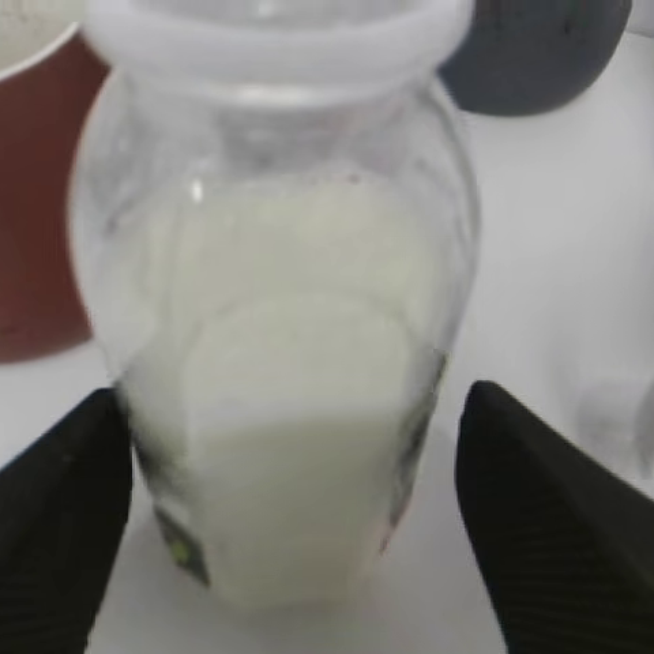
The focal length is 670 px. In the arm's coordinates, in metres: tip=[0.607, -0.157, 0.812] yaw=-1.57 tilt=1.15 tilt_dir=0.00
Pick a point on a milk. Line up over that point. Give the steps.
Milk: pixel (275, 395)
Going straight down, the gripper lands at: (297, 539)
Gap right in the image ≈ -0.004 m
Gap up in the image ≈ -0.013 m, ignoring height (the point only appears above the landing spot because of the viewpoint)
Image right, in the arm's axes = (cos(yaw), sin(yaw)) = (cos(-1.57), sin(-1.57)) = (0.001, -1.000)
Image up, in the arm's axes = (-sin(yaw), cos(yaw)) = (1.000, 0.001)
Move = gap right * image right + gap up * image up = -0.004 * (0.001, -1.000) + (-0.013) * (1.000, 0.001) = (-0.013, 0.004) m
Target = tip + move = (0.607, -0.157) + (-0.013, 0.004) = (0.594, -0.153) m
Length of the move = sqrt((-0.013)^2 + 0.004^2) = 0.014 m
Lined up already (within 0.02 m)? 0.014 < 0.02, so yes
